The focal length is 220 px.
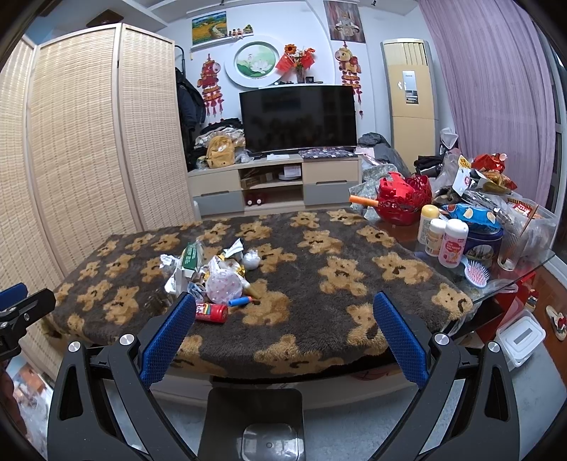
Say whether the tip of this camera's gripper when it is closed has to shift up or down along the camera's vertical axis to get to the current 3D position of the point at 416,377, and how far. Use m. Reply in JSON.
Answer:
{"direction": "down", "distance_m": 0.017}

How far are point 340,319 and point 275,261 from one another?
8.83 inches

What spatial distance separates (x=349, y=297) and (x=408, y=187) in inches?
18.21

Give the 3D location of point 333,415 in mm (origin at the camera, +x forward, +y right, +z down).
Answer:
(448, 146, 521)

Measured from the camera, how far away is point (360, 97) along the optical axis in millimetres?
1867

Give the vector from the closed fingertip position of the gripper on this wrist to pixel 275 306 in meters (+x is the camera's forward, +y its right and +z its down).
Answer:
(0.243, -0.014, 0.094)

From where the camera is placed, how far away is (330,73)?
176.7cm

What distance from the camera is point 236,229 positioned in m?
0.69

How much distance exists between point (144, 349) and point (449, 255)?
1.777 feet

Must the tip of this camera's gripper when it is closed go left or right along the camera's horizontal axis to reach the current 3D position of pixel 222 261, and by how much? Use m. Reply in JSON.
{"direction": "left", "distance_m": 0.119}

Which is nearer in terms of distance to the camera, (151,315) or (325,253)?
(151,315)

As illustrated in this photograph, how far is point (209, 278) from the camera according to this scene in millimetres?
386

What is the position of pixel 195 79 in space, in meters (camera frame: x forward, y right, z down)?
(1.765, -0.936, -1.643)

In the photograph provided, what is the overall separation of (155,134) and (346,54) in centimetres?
203.4

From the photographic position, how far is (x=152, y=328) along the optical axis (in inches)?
2.88

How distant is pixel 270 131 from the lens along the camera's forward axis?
1904 mm

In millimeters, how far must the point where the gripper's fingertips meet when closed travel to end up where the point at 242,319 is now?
258

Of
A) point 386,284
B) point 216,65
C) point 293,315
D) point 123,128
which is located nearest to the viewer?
point 293,315

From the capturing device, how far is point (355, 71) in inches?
68.25

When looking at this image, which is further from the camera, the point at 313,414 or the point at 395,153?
the point at 395,153

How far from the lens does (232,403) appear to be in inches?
13.14

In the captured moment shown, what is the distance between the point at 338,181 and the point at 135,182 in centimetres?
147.4

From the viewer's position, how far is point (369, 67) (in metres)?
1.70

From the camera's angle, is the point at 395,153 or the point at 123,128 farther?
the point at 395,153

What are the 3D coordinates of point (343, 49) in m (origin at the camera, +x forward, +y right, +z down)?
(1.621, 0.633, -1.926)

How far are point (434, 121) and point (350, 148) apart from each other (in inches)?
34.97

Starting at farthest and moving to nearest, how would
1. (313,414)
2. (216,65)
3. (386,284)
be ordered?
1. (216,65)
2. (313,414)
3. (386,284)
